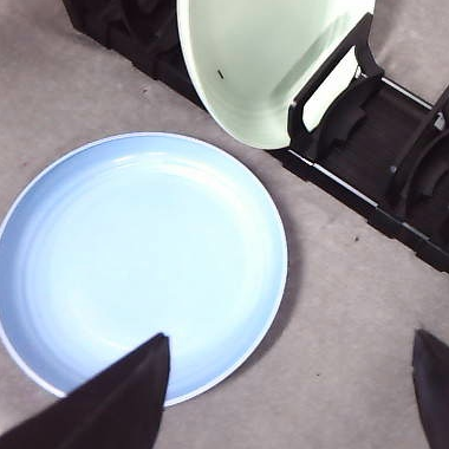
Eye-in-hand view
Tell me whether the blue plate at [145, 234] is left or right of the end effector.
left
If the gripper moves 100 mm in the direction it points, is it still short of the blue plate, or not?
yes
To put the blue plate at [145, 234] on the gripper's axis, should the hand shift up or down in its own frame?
down
